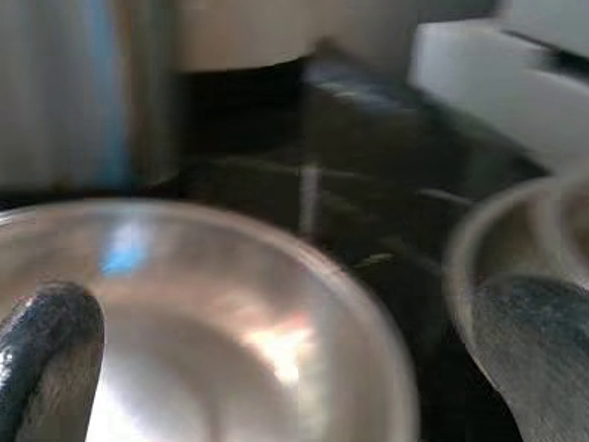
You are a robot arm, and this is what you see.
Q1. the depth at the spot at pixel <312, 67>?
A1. The depth is 50.6 cm.

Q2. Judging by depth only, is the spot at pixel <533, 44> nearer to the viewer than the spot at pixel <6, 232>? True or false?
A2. False.

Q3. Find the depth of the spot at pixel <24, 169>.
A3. The spot at pixel <24, 169> sits about 29.2 cm away.

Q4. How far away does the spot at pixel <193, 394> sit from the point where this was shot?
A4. Estimated at 19.9 cm.

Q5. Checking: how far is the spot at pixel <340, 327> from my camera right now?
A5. It's roughly 18.7 cm from the lens.

